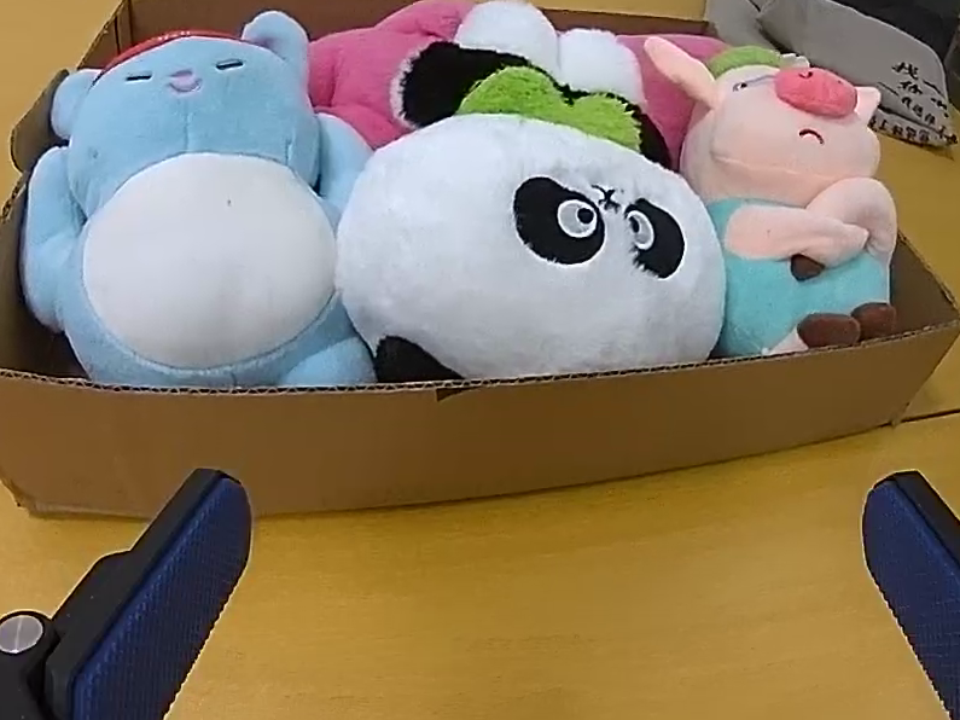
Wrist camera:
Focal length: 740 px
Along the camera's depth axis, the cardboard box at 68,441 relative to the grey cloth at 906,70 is closer.
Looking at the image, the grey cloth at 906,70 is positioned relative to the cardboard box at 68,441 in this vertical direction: up.
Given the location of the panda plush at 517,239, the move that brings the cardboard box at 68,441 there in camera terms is 153 millimeters right, 69 millimeters up and 53 millimeters forward.
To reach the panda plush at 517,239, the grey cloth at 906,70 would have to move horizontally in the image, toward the left.
